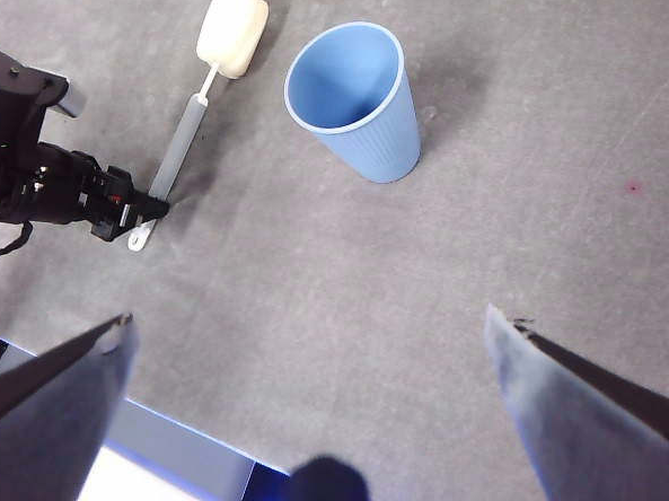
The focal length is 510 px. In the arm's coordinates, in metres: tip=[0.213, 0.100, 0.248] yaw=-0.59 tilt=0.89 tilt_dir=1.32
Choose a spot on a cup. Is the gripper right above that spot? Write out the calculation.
Cup: at (355, 102)
Going straight down, the gripper lands at: (450, 417)
Offset right in the image ≈ -0.042 m
Offset up in the image ≈ 0.234 m
Image right, in the arm's axes = (cos(yaw), sin(yaw)) = (cos(-0.59), sin(-0.59)) = (0.831, -0.556)
Image up, in the arm's axes = (-sin(yaw), cos(yaw)) = (0.556, 0.831)
Move = offset right × image right + offset up × image up = -0.042 × (0.831, -0.556) + 0.234 × (0.556, 0.831) = (0.095, 0.218) m
New position = tip + move = (0.213, 0.100) + (0.095, 0.218) = (0.308, 0.318) m
Distance to move = √(0.095² + 0.218²) = 0.238 m
Lined up (within 0.02 m)? 0.238 ≥ 0.02, so no
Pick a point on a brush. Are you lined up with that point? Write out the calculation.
Brush: at (184, 147)
Going straight down, the gripper lands at: (450, 417)
Offset right in the image ≈ -0.227 m
Offset up in the image ≈ 0.255 m
Image right, in the arm's axes = (cos(yaw), sin(yaw)) = (cos(-0.59), sin(-0.59)) = (0.831, -0.556)
Image up, in the arm's axes = (-sin(yaw), cos(yaw)) = (0.556, 0.831)
Move = offset right × image right + offset up × image up = -0.227 × (0.831, -0.556) + 0.255 × (0.556, 0.831) = (-0.047, 0.338) m
New position = tip + move = (0.213, 0.100) + (-0.047, 0.338) = (0.166, 0.438) m
Distance to move = √((-0.047)² + 0.338²) = 0.341 m
Lined up (within 0.02 m)? 0.341 ≥ 0.02, so no
